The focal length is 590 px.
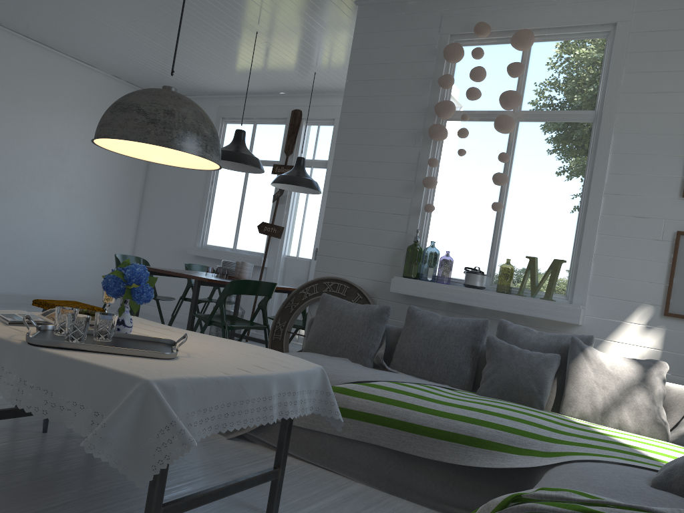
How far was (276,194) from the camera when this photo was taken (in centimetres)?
852

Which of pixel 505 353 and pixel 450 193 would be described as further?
pixel 450 193

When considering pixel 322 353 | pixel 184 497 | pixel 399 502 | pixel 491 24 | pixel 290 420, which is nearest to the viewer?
pixel 184 497

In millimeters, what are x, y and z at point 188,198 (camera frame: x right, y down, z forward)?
(-2482, -1110, 9591)

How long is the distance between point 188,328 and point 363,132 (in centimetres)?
246

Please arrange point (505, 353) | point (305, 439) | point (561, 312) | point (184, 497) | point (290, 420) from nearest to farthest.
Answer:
1. point (184, 497)
2. point (290, 420)
3. point (305, 439)
4. point (505, 353)
5. point (561, 312)

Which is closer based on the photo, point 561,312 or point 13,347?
point 13,347

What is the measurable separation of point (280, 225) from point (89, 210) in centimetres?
318

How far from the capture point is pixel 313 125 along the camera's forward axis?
856 cm

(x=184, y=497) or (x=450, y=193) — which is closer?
(x=184, y=497)

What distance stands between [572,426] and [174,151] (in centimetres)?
263

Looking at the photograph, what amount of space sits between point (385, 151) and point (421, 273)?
16.9 feet

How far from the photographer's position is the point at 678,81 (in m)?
4.10

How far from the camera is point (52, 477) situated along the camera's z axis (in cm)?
281

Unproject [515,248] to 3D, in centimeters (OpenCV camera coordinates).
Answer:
(135, -15, 462)

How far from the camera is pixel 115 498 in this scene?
106 inches

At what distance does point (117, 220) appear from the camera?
978cm

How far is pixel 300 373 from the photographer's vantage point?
271 cm

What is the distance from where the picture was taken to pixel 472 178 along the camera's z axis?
485cm

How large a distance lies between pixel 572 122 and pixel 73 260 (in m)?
7.61

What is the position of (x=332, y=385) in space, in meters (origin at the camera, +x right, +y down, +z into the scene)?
(-0.06, 0.74, 3.70)

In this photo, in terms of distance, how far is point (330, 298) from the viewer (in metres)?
4.74

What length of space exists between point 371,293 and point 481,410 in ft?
6.35
